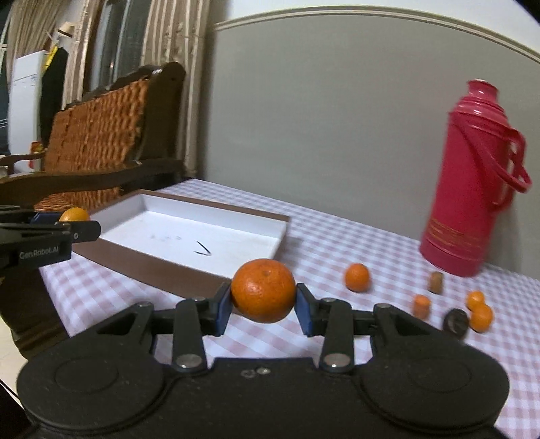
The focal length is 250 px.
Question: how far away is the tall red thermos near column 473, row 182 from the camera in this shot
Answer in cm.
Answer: 31.3 cm

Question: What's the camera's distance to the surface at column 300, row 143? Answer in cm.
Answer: 63.8 cm

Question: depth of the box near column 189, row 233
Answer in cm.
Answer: 43.0 cm

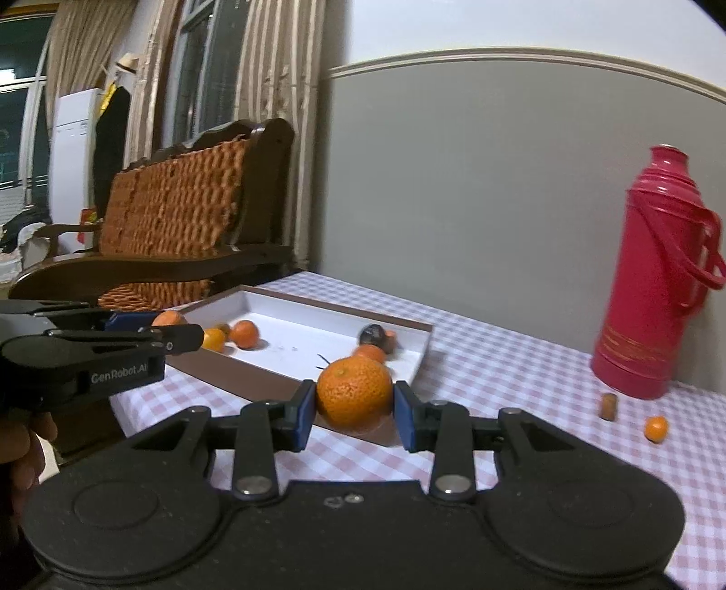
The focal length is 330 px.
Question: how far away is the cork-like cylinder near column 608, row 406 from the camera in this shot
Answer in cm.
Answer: 31.2 cm

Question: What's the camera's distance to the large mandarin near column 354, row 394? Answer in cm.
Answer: 12.7 cm

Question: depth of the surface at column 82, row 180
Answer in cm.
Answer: 196.2 cm

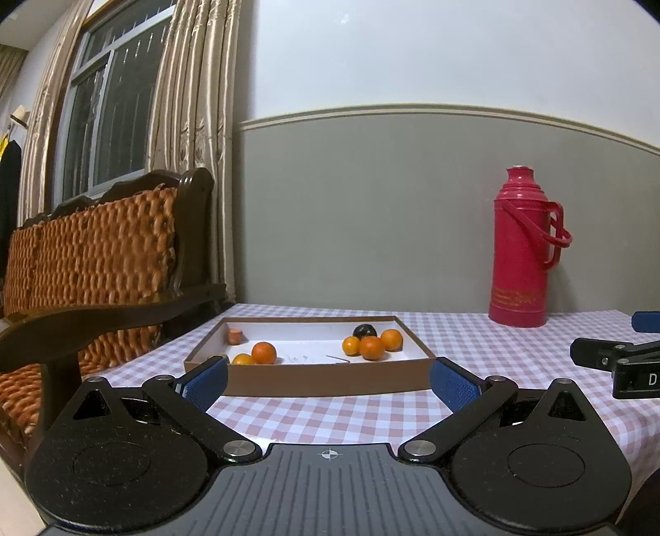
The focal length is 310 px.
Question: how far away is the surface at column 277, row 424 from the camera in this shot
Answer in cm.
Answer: 31.1 cm

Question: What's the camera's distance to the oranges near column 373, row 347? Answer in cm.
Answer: 47.4 cm

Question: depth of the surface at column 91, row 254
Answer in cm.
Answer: 81.2 cm

